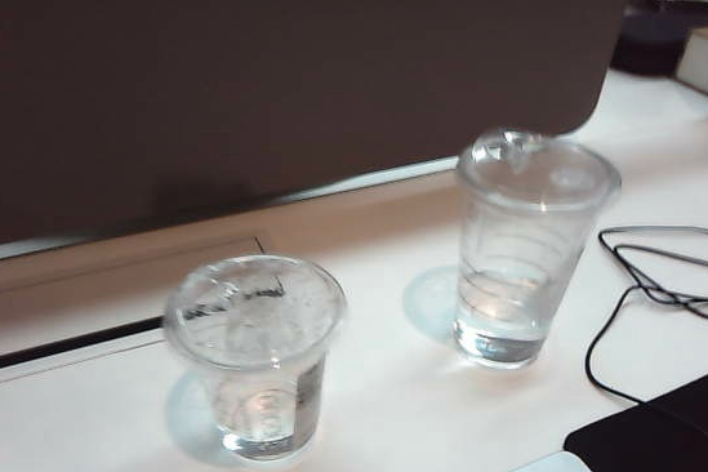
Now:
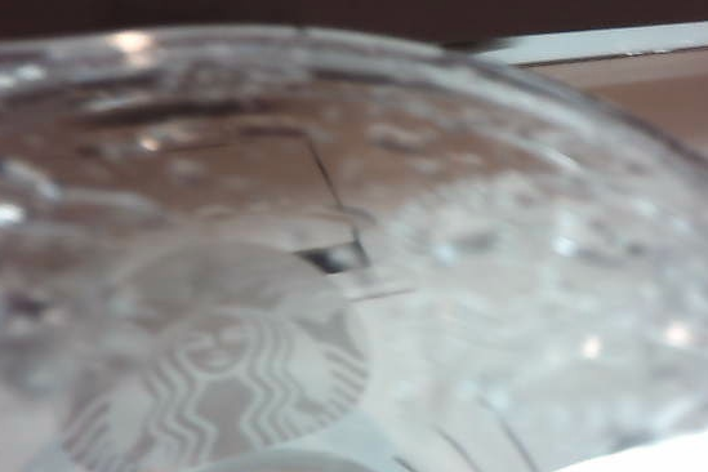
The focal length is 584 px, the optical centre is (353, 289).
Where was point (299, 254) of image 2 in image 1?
[257, 291]
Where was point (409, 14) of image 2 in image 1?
[305, 171]
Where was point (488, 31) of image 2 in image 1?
[347, 173]
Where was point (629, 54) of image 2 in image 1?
[433, 171]
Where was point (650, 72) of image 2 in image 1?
[441, 182]
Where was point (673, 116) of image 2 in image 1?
[444, 209]
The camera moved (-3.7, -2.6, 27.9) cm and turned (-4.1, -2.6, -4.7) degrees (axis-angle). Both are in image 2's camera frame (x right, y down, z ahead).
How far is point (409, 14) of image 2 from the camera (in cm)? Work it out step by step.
Same point in image 1: (305, 171)
Lens distortion: small
Corrected for the turn = (305, 171) rotated by (4.1, 2.6, 4.7) degrees = (343, 125)
Shift in y = 125 − 14 = 111 px
Pixels from centre = 125 − 289 = -164 px
Depth = (focal length × move down − pixels from centre × move ahead) / shift = (584 × (-2.6) − (-164) × 27.9) / 111 = (-1518.4 − (-4575.6)) / 111 = 3057.2 / 111 = 27.5 cm
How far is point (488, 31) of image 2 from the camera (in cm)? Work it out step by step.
Same point in image 1: (347, 173)
Lens distortion: small
Corrected for the turn = (347, 173) rotated by (4.1, 2.6, 4.7) degrees = (385, 130)
Shift in x = 385 − 488 = -103 px
Pixels from centre = 385 − 353 = 32 px
Depth = (focal length × move right − pixels from centre × move ahead) / shift = (584 × (-3.7) − 32 × 27.9) / (-103) = (-2160.8 − 892.8) / (-103) = -3053.6 / (-103) = 29.6 cm
